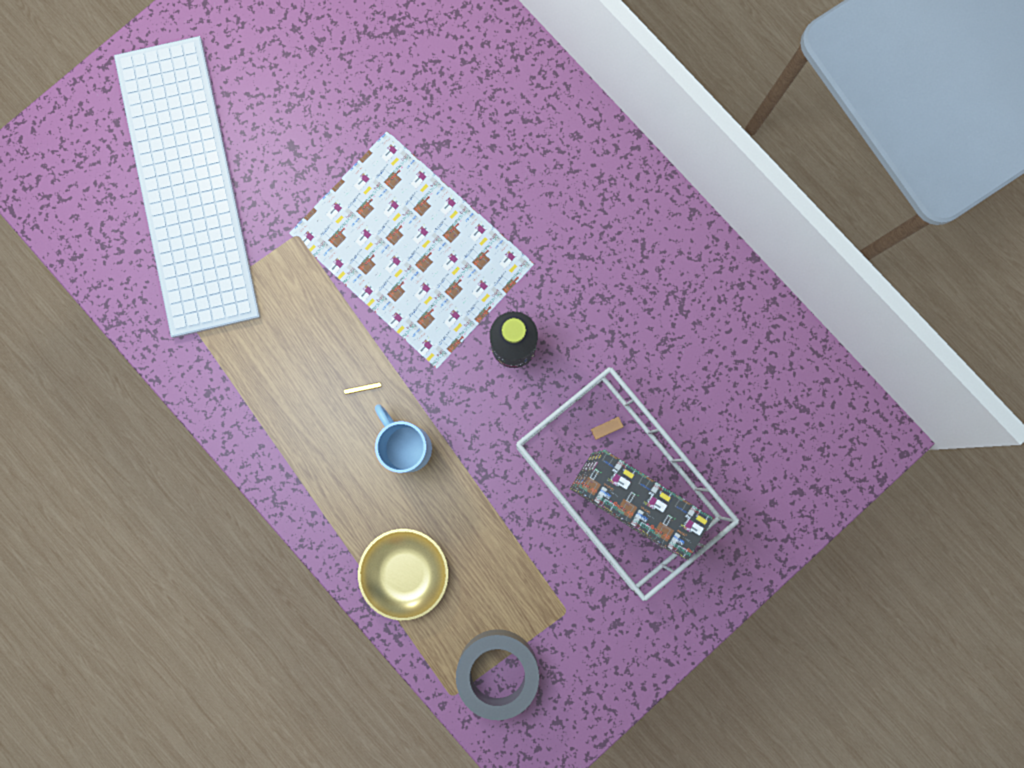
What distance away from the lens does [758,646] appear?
2076 millimetres

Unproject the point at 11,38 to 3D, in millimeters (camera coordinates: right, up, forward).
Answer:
(-1157, 798, 2206)

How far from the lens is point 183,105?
1406mm

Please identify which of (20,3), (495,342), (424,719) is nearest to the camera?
(495,342)

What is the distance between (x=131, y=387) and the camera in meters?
2.130

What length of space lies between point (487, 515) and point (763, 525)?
39.5 cm

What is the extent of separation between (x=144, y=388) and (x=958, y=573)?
1.843 metres

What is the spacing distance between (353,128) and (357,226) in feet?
0.489

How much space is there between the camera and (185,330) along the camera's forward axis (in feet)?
4.521

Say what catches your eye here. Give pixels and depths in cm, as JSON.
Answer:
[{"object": "bottle", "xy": [513, 339], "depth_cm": 123.5}, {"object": "mug", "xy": [401, 444], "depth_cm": 137.2}]

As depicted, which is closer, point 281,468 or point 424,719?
point 281,468

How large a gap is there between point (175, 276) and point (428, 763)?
1.220 meters

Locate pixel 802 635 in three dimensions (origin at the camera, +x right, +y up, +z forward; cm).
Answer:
(63.2, -54.7, 207.8)

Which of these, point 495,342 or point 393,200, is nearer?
point 495,342

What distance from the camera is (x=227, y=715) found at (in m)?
2.064

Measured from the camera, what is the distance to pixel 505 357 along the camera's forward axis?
127.9 cm

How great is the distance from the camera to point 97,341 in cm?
214.0

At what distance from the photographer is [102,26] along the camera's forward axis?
2208 millimetres
